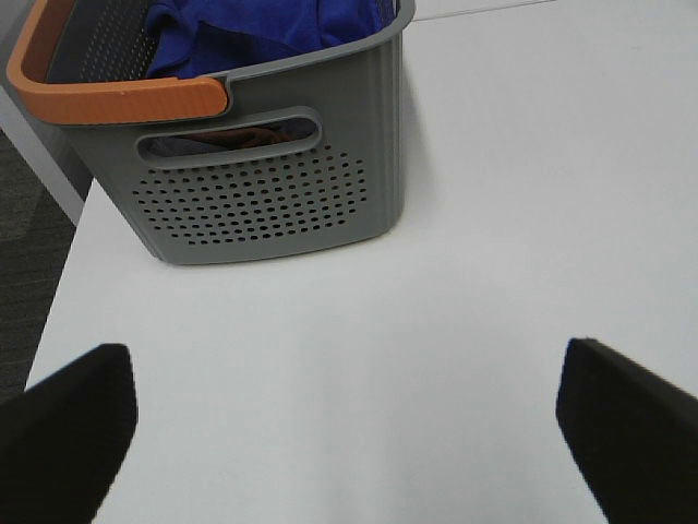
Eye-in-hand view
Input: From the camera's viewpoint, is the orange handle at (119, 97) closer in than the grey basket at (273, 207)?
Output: yep
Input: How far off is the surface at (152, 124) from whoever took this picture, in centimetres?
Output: 33.2 cm
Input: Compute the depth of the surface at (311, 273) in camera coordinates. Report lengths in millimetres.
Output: 448 mm
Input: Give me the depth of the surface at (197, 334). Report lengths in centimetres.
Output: 42.3 cm
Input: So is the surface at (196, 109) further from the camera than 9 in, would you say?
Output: yep
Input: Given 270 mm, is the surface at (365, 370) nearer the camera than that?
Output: nope
